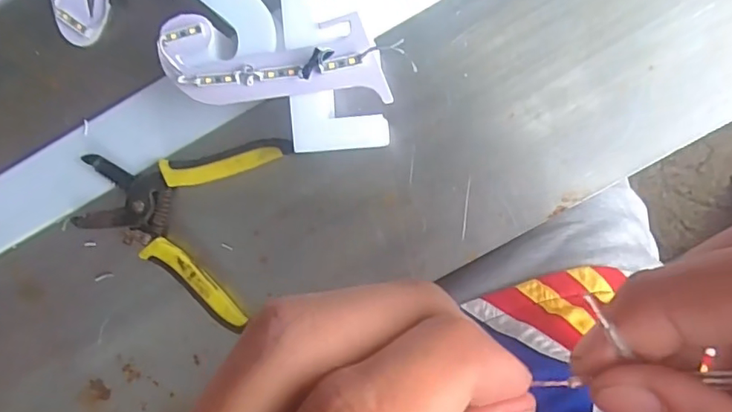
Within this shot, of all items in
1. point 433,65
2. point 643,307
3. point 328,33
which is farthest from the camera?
point 433,65

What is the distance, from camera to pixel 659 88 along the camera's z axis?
0.355 meters

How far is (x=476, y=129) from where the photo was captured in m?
0.370

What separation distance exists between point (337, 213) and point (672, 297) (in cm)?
29.6

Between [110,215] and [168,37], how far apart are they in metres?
0.137

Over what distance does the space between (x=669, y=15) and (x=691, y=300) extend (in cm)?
31.1

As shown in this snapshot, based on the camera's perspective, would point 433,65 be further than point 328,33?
Yes

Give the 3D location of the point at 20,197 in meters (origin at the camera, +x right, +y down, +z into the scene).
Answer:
(-0.252, -0.006, 0.402)

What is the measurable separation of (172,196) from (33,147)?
0.364 feet

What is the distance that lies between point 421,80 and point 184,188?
17.9cm

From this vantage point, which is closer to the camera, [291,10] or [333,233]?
[291,10]

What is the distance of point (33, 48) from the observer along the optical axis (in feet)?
1.280

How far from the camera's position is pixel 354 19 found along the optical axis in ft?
1.069

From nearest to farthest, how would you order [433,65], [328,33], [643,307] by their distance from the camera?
[643,307] < [328,33] < [433,65]

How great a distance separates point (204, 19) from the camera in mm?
337

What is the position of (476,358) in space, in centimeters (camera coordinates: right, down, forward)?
(1.8, 2.5, 9.3)

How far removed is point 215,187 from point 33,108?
0.475 feet

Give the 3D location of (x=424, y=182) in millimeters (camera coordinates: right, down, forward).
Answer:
(39, -16, 376)

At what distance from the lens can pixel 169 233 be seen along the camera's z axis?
15.61 inches

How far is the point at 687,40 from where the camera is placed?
351 mm

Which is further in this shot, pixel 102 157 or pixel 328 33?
pixel 102 157

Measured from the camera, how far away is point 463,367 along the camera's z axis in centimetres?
9.1

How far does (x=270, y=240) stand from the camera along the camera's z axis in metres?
0.394
